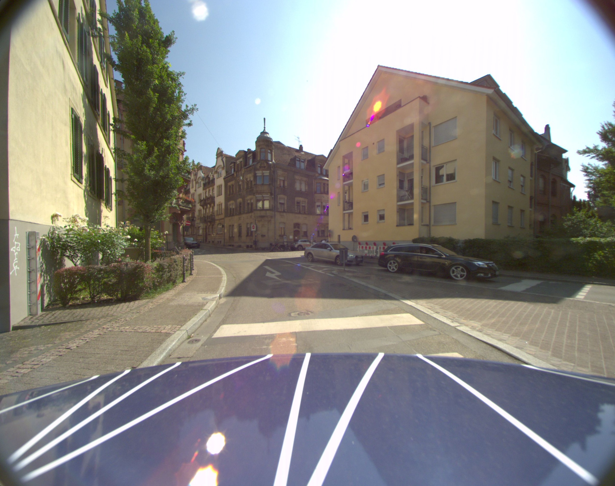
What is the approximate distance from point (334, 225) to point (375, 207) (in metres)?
6.66

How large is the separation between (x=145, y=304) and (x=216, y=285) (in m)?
2.46

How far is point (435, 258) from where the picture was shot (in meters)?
8.99

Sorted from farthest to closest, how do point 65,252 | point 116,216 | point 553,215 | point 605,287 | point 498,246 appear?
point 553,215 > point 116,216 > point 498,246 > point 605,287 > point 65,252

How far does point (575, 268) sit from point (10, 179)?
17.2 meters

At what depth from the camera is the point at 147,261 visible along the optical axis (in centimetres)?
961

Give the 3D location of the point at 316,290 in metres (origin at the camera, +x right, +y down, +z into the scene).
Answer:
(0.26, 1.52, 7.32)

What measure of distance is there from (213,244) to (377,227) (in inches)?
1317

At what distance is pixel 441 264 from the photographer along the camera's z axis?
28.8 feet

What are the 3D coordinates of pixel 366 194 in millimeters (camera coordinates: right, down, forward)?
(4936, -4274, 18332)

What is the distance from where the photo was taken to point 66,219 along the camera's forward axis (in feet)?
18.3

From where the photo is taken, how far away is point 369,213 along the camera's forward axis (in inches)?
714

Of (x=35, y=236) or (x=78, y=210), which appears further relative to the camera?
(x=78, y=210)

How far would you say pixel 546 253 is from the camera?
32.1ft

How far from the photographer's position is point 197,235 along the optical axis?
4692 cm

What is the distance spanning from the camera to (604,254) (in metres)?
8.65

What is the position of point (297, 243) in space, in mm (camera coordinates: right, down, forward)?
(-1460, -221, 28560)

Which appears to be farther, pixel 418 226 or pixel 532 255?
pixel 418 226

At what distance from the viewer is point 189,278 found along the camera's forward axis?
28.3 ft

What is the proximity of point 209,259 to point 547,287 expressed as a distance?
1955cm

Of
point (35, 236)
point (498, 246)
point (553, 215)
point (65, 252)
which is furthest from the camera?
point (553, 215)

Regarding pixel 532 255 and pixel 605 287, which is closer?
pixel 605 287

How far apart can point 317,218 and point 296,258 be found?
53.1 feet
